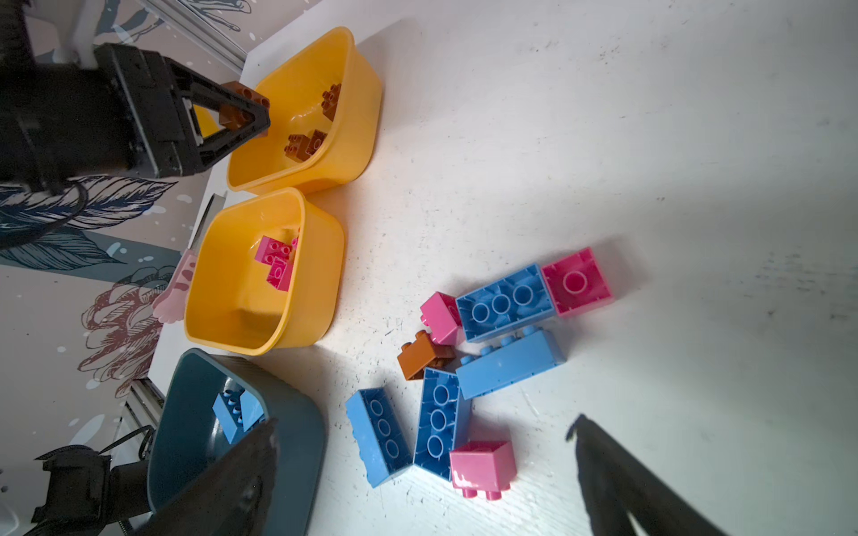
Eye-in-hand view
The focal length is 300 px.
### Told to pick the object farther left in the photo, which should the robot choose: the brown lego at x=421, y=354 or the pink brick at x=579, y=291?
The brown lego

### After rotating the image 180 degrees, is the pink brick at x=579, y=291 on the left or right of the brown lego at x=421, y=354?
Left

